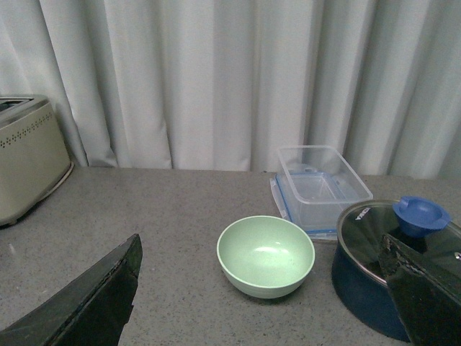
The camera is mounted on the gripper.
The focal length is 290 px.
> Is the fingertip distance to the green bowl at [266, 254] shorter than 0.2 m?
No
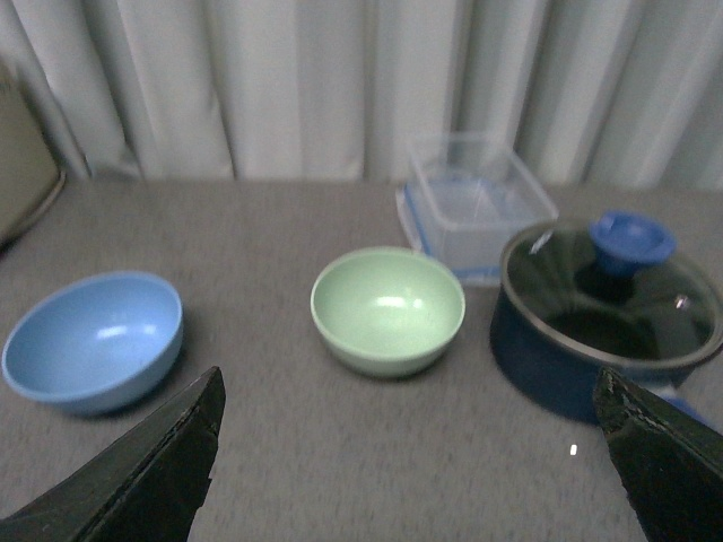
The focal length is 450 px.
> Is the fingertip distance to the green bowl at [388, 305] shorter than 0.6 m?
Yes
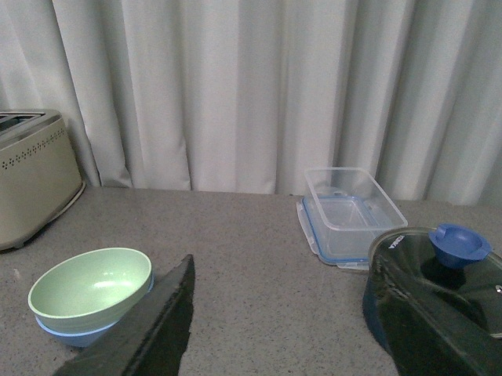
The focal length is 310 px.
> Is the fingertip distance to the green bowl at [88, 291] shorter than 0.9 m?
Yes
